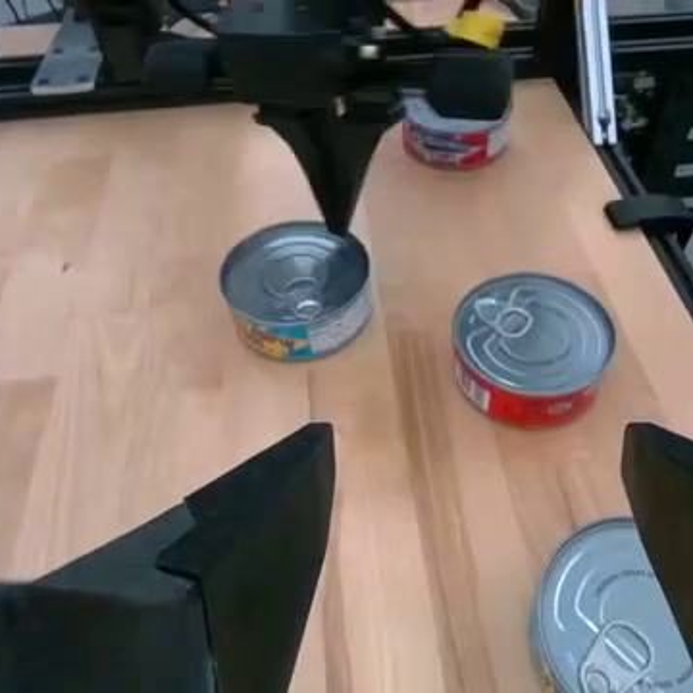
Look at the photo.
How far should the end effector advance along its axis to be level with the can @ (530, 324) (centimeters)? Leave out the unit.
22.2
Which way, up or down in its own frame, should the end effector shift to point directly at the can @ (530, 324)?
down
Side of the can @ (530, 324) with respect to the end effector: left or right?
right
